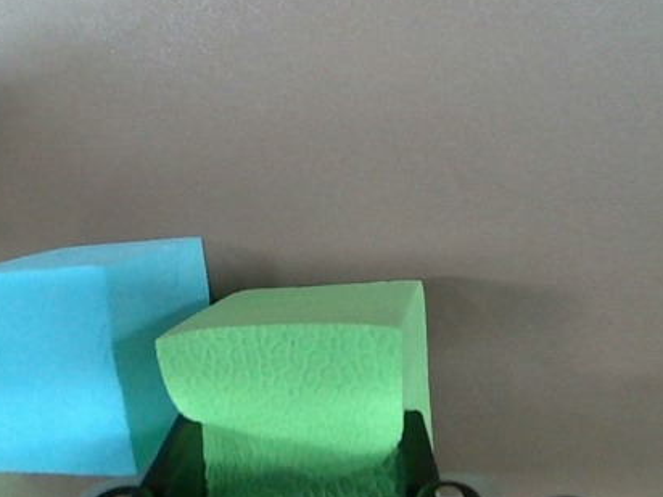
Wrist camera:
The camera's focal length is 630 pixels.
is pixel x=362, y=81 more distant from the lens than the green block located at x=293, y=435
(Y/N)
Y.
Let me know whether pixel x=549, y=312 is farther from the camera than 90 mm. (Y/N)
Y.
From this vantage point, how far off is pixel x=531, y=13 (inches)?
7 in.
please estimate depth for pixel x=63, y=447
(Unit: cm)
18 cm.
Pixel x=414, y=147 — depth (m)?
0.20 m.
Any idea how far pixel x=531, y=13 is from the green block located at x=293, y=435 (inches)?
5 in.
